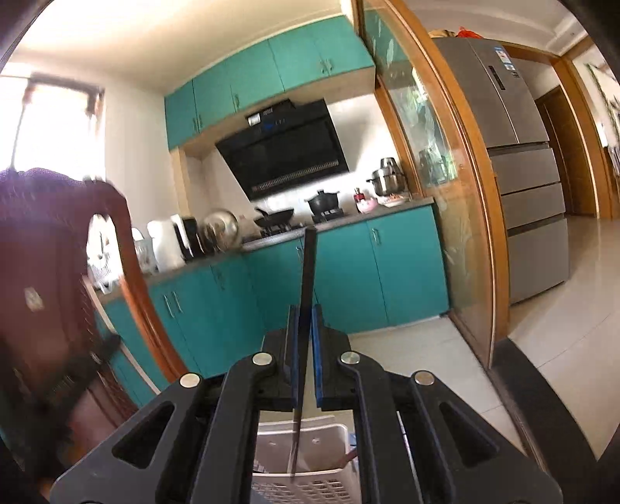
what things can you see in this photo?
there are teal cabinets, a black range hood, pots and pans on a counter, a grey fridge, a carved wooden chair, a white basket and a long dark stick by the gripper.
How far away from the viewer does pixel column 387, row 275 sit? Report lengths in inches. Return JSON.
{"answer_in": 54.6}
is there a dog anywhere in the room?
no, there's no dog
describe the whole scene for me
it's an indoor view of a home kitchen with cabinets above and below a counter that holds cookware, and a bright window off to the left. a wood-framed glass partition separates the kitchen from an area with a fridge on the right. in front, a black gripper is positioned over a white basket with a long dark stick between its fingers.
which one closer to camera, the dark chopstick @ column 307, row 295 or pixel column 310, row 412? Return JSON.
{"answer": "dark chopstick @ column 307, row 295"}
